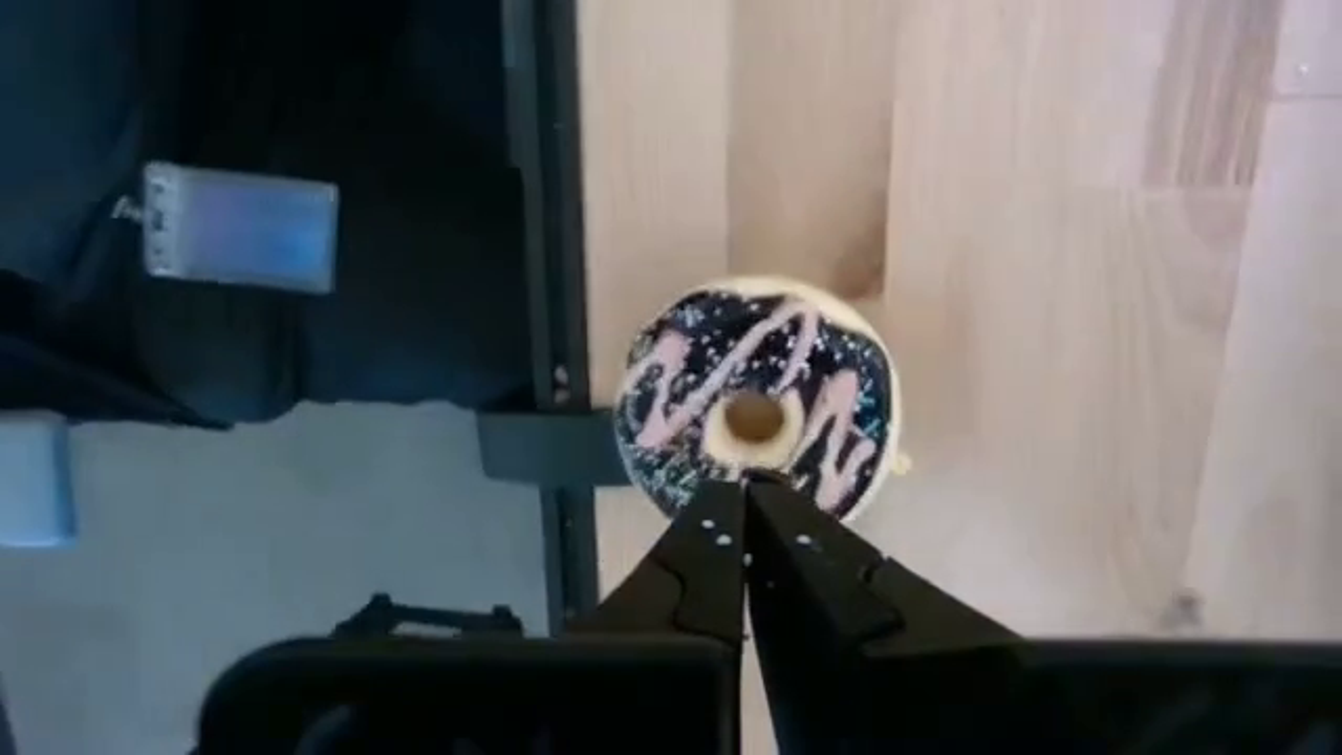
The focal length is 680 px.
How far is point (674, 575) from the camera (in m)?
0.070
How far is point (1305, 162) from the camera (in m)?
0.173
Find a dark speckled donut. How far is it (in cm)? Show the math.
Position in the image: (760, 403)
Opposite edges: (620, 394), (898, 401)
Span in the image = √((898 - 620)² + (401 - 394)²) = 278 px
Actual span ≈ 7.7 cm
Distance from the camera = focal length · actual span / span in the image = 680 · 7.7 / 278 = 18.8 cm
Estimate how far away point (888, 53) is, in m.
0.186
